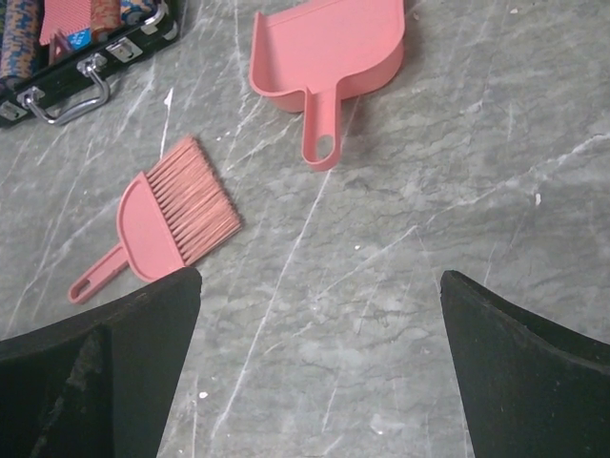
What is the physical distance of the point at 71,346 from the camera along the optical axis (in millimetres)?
84

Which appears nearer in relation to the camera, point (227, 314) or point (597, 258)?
point (597, 258)

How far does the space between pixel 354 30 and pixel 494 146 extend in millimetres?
167

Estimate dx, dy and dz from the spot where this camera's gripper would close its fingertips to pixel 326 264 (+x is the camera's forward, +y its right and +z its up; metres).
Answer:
(0.171, 0.012, -0.010)

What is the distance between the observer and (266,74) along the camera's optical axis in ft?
1.259

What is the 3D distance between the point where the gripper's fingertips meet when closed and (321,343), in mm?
170

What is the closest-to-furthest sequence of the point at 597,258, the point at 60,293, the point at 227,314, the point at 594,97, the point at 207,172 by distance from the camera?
the point at 597,258 < the point at 594,97 < the point at 227,314 < the point at 207,172 < the point at 60,293

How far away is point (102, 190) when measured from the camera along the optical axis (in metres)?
0.452

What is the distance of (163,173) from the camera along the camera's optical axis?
1.351 feet

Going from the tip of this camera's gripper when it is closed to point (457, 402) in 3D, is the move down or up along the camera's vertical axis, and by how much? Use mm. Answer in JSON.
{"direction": "down", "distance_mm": 92}

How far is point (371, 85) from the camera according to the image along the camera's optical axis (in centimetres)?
32.9

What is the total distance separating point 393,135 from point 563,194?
12.9cm

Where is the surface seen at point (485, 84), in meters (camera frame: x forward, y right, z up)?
(0.301, 0.136, 0.109)

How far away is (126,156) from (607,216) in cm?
43.5

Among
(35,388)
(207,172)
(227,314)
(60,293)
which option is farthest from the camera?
(60,293)

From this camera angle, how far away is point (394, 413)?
10.70 inches

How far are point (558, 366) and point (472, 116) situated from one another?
0.267 m

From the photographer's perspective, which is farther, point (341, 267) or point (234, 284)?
point (234, 284)

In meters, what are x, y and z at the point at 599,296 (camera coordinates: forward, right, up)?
(0.237, 0.179, -0.041)

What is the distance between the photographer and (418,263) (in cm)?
29.0

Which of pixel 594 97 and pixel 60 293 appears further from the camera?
pixel 60 293

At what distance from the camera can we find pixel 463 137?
0.978 ft

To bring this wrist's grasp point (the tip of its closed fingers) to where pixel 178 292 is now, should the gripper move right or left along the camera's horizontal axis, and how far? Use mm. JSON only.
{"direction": "left", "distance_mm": 45}

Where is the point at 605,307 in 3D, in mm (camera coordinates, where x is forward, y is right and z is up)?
(235, 181, -47)

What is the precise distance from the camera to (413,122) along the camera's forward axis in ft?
1.045

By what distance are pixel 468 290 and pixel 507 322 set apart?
2.6 centimetres

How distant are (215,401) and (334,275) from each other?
0.138 m
